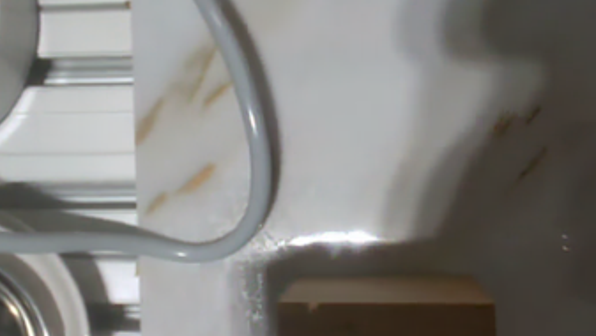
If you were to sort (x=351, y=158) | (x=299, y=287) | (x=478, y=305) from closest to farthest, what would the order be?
(x=478, y=305), (x=299, y=287), (x=351, y=158)

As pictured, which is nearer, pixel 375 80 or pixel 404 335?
pixel 404 335

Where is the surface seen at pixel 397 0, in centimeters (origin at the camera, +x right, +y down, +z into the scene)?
(3.4, -5.7, 27.7)

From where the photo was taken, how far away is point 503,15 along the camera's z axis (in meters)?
0.273

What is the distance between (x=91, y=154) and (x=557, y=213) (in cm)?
16.5

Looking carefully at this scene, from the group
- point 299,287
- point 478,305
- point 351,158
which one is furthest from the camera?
point 351,158

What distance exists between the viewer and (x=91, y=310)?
0.950 feet

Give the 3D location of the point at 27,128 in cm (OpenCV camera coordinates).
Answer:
(-9.9, -1.4, 29.3)

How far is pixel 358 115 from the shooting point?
0.278m

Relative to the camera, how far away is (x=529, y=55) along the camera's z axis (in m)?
0.272

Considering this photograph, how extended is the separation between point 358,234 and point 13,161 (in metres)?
0.129

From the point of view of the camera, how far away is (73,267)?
0.290m

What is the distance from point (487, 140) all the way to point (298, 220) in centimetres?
7.0

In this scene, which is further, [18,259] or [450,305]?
[18,259]

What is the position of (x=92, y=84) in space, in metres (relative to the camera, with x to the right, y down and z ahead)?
(-0.074, -0.030, 0.291)

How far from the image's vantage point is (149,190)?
0.286 metres

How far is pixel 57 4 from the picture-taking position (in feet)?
0.960

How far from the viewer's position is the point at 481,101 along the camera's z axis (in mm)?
273

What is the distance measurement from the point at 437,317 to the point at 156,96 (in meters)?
0.130

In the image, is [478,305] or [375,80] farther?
[375,80]

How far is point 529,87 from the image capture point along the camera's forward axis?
0.271 meters

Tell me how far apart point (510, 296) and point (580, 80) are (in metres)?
0.076

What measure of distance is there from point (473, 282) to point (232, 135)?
97mm
